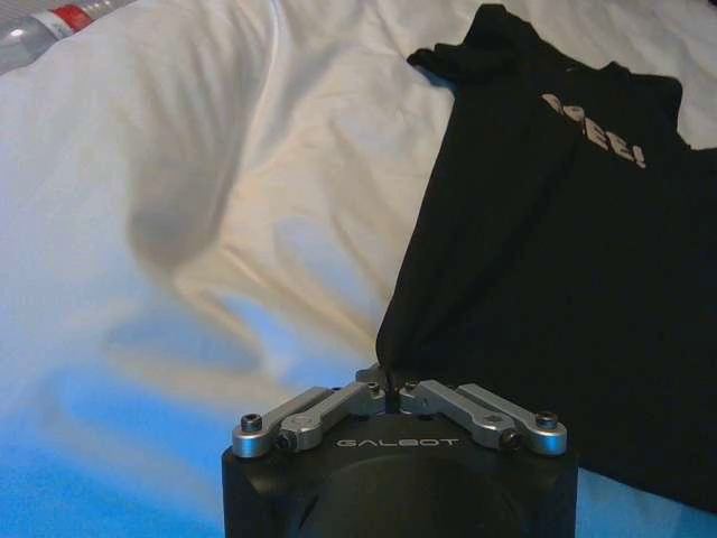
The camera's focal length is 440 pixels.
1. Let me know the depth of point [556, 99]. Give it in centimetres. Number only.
50.1
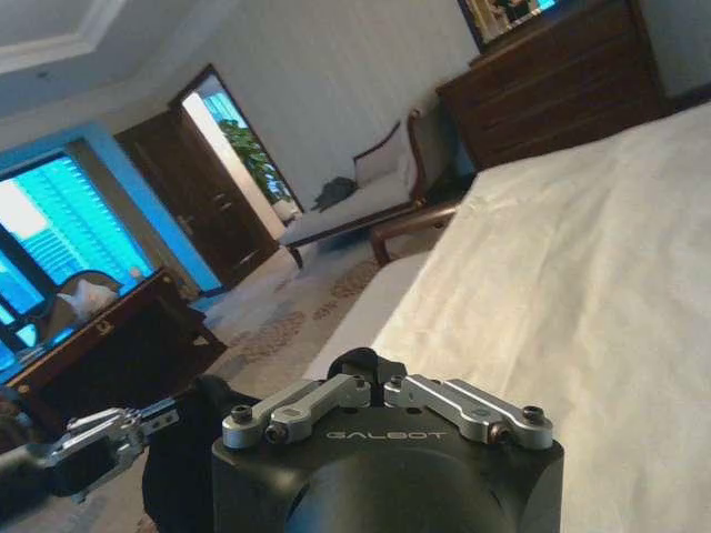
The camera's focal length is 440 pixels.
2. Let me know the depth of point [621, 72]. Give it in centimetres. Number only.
235.6
